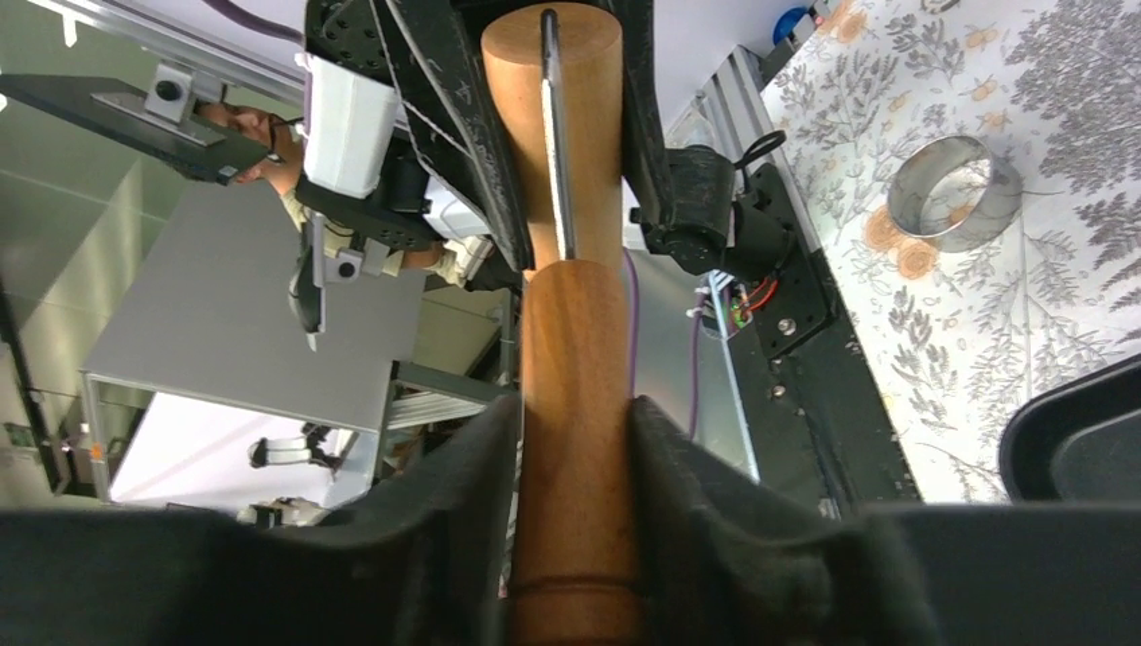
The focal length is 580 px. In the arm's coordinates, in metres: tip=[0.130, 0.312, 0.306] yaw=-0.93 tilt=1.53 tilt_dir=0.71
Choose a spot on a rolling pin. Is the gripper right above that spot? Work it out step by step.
Rolling pin: at (576, 604)
Going straight down, the gripper lands at: (1137, 551)
Error right in the picture ≈ 0.018 m (measured in the arm's xy plane; from this camera angle, the point appears left of the landing spot)
Error up in the picture ≈ -0.052 m
Picture right, in the arm's axes = (cos(yaw), sin(yaw)) = (cos(-0.93), sin(-0.93)) = (0.598, -0.802)
Picture up, in the arm's axes = (-sin(yaw), cos(yaw)) = (0.802, 0.598)
Move = error right * picture right + error up * picture up = 0.018 * (0.598, -0.802) + (-0.052) * (0.802, 0.598) = (-0.031, -0.046) m
Target = tip + move = (0.130, 0.312) + (-0.031, -0.046) = (0.099, 0.266) m
Length of the move = sqrt((-0.031)^2 + (-0.046)^2) = 0.055 m
Lined up (within 0.02 m)? 0.055 >= 0.02, so no
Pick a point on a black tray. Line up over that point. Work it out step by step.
Black tray: at (1071, 438)
Going straight down, the gripper lands at: (1137, 551)
Error right in the picture ≈ -0.001 m
Error up in the picture ≈ 0.057 m
Picture right, in the arm's axes = (cos(yaw), sin(yaw)) = (cos(-0.93), sin(-0.93)) = (0.598, -0.802)
Picture up, in the arm's axes = (-sin(yaw), cos(yaw)) = (0.802, 0.598)
Move = error right * picture right + error up * picture up = -0.001 * (0.598, -0.802) + 0.057 * (0.802, 0.598) = (0.045, 0.035) m
Target = tip + move = (0.130, 0.312) + (0.045, 0.035) = (0.175, 0.347) m
Length of the move = sqrt(0.045^2 + 0.035^2) = 0.057 m
Lined up before the move (within 0.02 m)? 0.057 >= 0.02, so no
